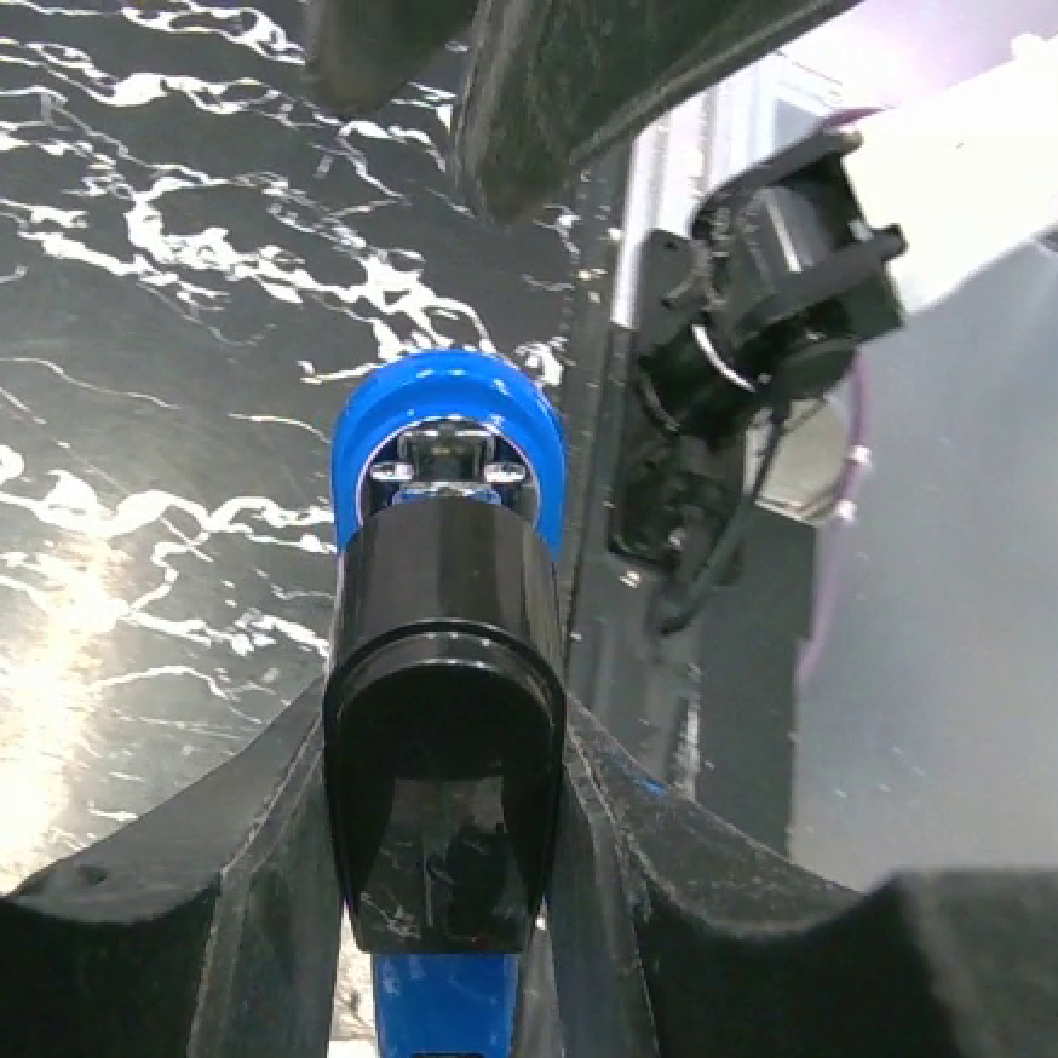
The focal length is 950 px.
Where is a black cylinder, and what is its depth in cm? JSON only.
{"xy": [444, 696], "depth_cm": 10.1}
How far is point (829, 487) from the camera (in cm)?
50.8
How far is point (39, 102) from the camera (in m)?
0.438
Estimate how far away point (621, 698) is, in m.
0.433
